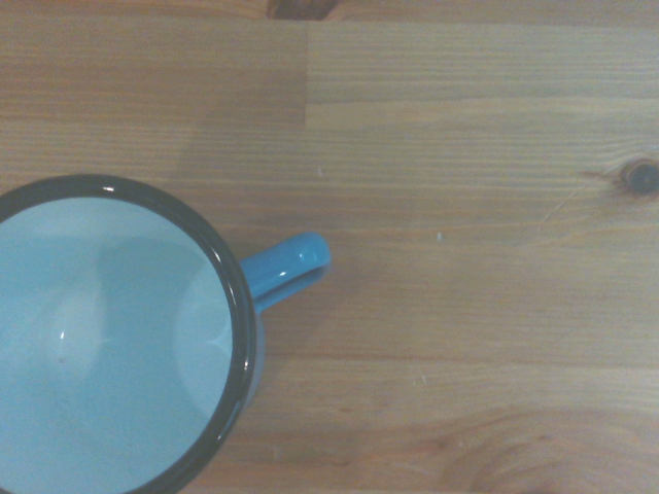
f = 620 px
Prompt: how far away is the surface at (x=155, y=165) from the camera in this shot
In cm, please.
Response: Around 24.4 centimetres.

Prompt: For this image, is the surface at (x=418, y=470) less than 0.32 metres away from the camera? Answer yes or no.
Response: yes

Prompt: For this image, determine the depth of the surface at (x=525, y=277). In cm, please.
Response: Depth: 23.8 centimetres.

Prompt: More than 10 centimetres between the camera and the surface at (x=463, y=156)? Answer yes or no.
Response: yes

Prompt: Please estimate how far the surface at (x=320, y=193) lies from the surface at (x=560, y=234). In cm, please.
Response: I get 9.3 centimetres.

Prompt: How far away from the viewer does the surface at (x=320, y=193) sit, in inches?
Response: The camera is 9.6 inches from the surface at (x=320, y=193).

